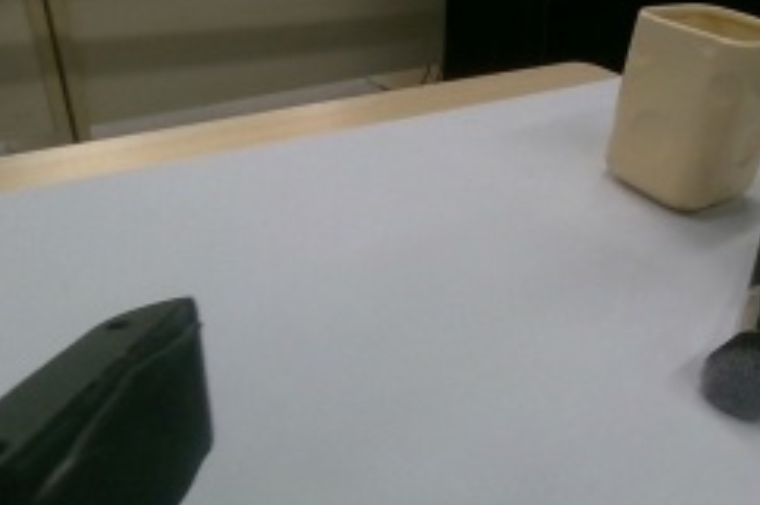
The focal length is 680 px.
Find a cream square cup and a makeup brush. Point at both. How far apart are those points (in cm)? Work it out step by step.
Cream square cup: pixel (711, 58), depth ≈ 37.6 cm
Makeup brush: pixel (745, 371), depth ≈ 27.7 cm
Offset across the image ≈ 16.2 cm
Depth offset = 37.6 - 27.7 = 9.9 cm
Straight-line distance = √(offset across the image² + depth offset²) = √(16.2² + 9.9²) = 19.0 cm
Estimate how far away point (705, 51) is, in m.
0.377
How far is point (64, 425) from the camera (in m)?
0.064
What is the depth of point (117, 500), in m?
0.071
